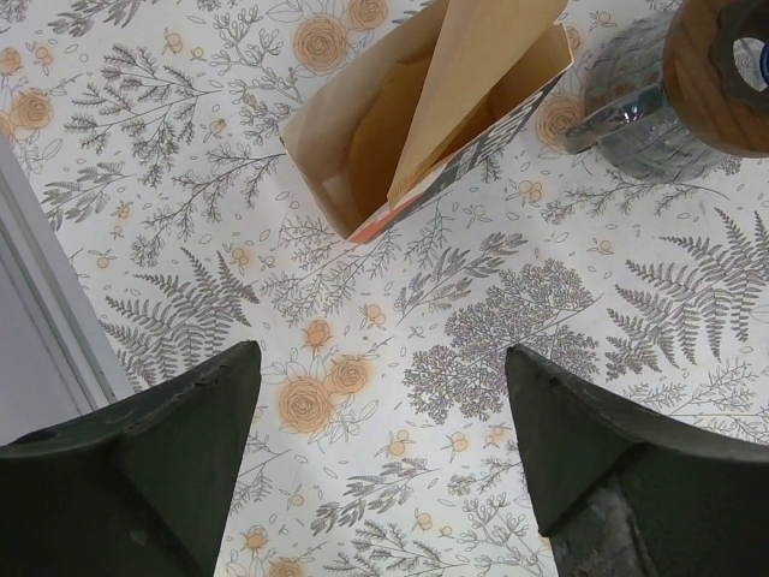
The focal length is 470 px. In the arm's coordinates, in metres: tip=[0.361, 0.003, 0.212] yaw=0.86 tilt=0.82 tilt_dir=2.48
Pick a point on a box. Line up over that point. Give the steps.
Box: at (500, 53)
Spot straight below the gripper: (395, 306)
Gap right in the picture ≈ 0.041 m
Gap up in the picture ≈ 0.107 m
Picture right, in the arm's axes = (cos(yaw), sin(yaw)) = (cos(0.86), sin(0.86)) = (0.652, 0.758)
Picture up, in the arm's axes = (-sin(yaw), cos(yaw)) = (-0.758, 0.652)
Move = gap right * picture right + gap up * picture up = 0.041 * (0.652, 0.758) + 0.107 * (-0.758, 0.652) = (-0.054, 0.101) m
Goal = tip + move = (0.361, 0.003) + (-0.054, 0.101) = (0.307, 0.104) m
Distance to move = sqrt((-0.054)^2 + 0.101^2) = 0.115 m
Lined up to begin with (within 0.02 m)? 0.115 >= 0.02, so no
